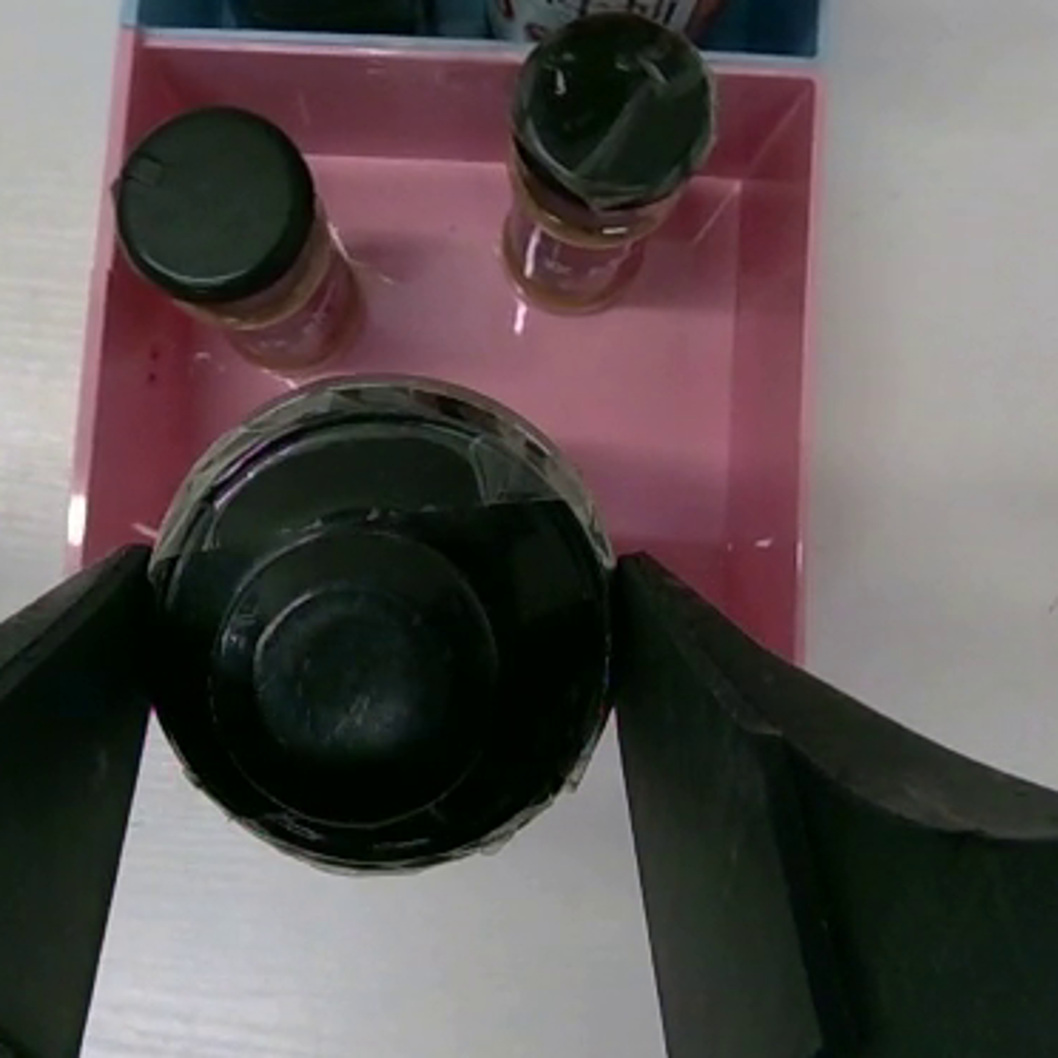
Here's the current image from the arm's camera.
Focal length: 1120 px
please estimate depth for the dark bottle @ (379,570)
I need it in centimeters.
11.5
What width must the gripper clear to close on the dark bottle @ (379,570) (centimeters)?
5.0
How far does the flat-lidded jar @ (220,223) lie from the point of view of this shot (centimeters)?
22.2
